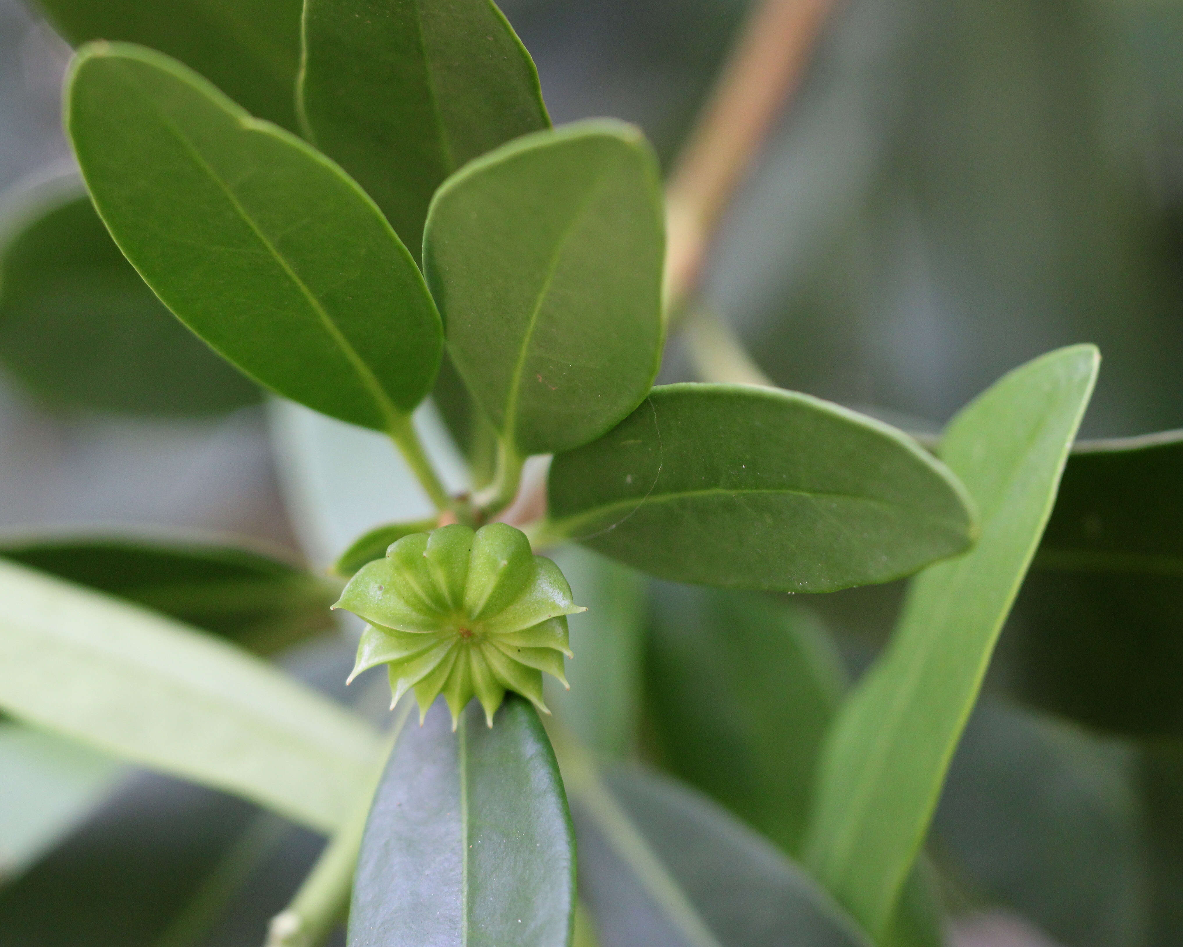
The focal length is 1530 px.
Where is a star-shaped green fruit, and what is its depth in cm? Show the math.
Position in the image: (462, 616)
Opposite edges: (334, 606), (566, 625)
Size in the image = √((566 - 334)² + (625 - 606)²) = 233 px
Actual size ≈ 2.2 cm
Depth = focal length · actual size / size in the image = 1530 · 2.2 / 233 = 14.4 cm
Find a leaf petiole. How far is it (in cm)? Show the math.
Position in the image: (419, 461)
Opposite edges: (393, 416), (447, 509)
Size in the image = √((447 - 393)² + (509 - 416)²) = 108 px
Actual size ≈ 1.2 cm
Depth = focal length · actual size / size in the image = 1530 · 1.2 / 108 = 17.0 cm
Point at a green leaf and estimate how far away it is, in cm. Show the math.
Position in the image: (942, 639)
Opposite edges: (838, 895), (1060, 351)
Size in the image = √((1060 - 838)² + (895 - 351)²) = 588 px
Actual size ≈ 6.4 cm
Depth = focal length · actual size / size in the image = 1530 · 6.4 / 588 = 16.7 cm
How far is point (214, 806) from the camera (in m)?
0.232
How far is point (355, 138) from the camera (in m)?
0.156
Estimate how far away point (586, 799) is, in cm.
21.4
